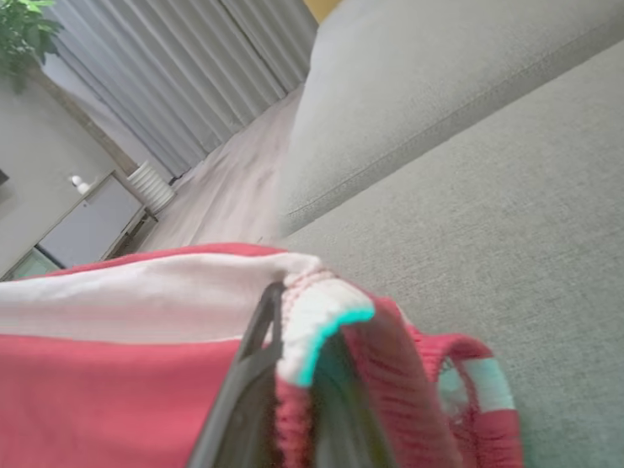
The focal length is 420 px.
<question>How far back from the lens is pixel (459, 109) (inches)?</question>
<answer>Relative to the camera, pixel (459, 109) sits at a depth of 19.6 in.</answer>
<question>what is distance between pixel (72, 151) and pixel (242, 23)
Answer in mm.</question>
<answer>Measured in 3D, the distance from pixel (72, 151) to pixel (242, 23) is 1698 mm.</answer>
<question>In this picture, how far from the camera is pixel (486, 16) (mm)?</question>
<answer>Seen from the camera, pixel (486, 16) lies at a depth of 583 mm.</answer>
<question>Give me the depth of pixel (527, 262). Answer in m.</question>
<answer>Measured from the camera, pixel (527, 262) is 0.196 m away.</answer>
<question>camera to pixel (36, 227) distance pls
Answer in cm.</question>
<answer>Pixel (36, 227) sits 255.6 cm from the camera.</answer>
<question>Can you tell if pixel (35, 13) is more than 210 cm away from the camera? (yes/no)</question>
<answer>Yes.</answer>
